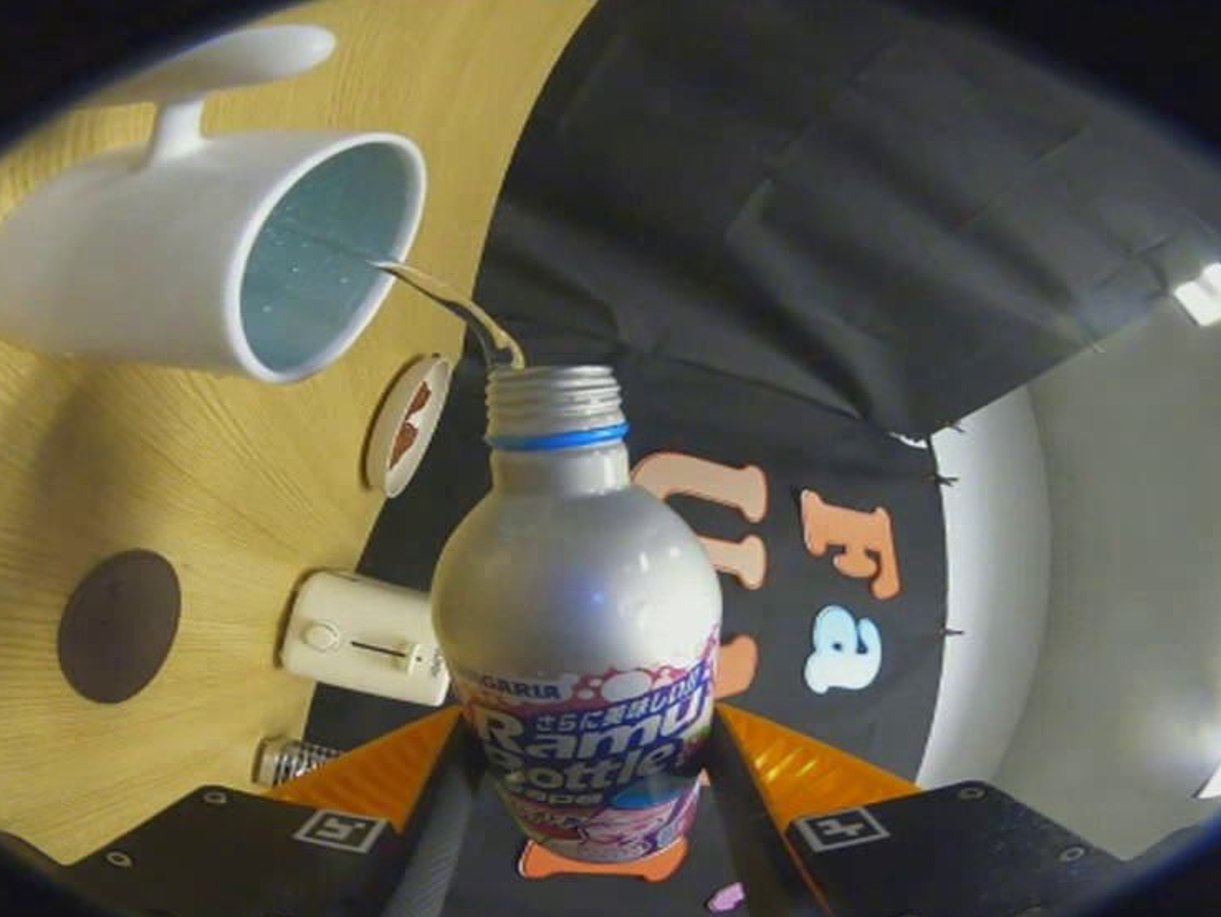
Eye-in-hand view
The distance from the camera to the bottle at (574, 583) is 96 millimeters.
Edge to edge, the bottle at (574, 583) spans 59 millimeters.
